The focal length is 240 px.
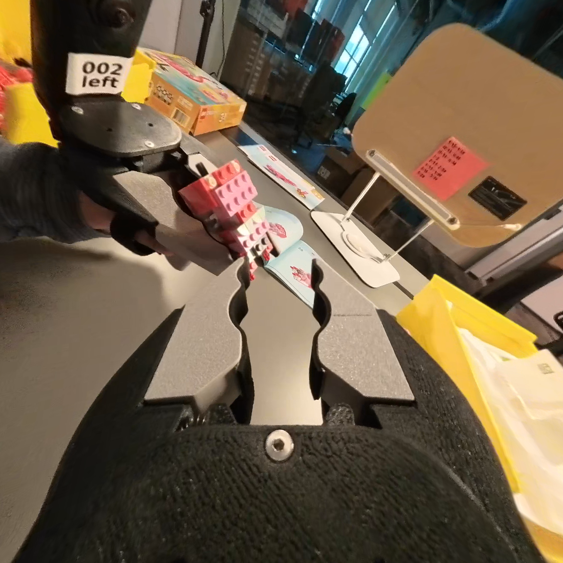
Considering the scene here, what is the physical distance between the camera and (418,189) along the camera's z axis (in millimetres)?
416

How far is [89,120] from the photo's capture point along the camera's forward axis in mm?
148

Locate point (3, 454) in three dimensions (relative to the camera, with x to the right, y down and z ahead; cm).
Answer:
(-15.9, 9.9, 13.5)

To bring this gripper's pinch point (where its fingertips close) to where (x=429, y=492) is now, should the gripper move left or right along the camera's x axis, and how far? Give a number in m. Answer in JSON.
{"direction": "right", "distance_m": 0.028}

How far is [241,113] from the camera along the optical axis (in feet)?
2.15

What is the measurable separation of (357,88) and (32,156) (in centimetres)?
650.5

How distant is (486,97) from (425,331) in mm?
391

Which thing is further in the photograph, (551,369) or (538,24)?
(538,24)

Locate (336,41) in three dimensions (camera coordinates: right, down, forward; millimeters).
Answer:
(920, -3995, 3932)

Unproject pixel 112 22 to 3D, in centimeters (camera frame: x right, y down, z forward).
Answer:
(-8.9, -13.7, 12.4)

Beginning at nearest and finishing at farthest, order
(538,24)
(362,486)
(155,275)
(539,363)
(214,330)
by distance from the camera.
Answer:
(362,486) → (214,330) → (155,275) → (539,363) → (538,24)

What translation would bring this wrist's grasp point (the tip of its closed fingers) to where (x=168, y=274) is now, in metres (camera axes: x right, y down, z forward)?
(-0.125, 0.006, 0.109)

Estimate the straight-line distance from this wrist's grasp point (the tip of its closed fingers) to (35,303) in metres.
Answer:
0.20

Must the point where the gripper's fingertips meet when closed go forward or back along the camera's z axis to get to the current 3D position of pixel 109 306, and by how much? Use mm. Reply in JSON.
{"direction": "forward", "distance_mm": 59}

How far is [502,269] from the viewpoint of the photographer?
357.0 centimetres

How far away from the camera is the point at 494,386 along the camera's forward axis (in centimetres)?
27.7

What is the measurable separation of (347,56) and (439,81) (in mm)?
5905

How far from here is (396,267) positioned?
59.7 centimetres

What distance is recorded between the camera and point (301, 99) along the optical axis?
4.07 m

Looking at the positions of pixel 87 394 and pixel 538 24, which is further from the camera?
pixel 538 24

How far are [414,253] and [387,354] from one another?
11.305ft

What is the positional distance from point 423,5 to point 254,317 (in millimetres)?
6877

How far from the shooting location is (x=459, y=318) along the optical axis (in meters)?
0.41

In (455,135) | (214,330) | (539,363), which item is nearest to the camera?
(214,330)

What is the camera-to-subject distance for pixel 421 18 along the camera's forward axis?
4353mm

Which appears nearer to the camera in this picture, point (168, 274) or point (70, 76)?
point (70, 76)

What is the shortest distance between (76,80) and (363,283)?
44.6cm
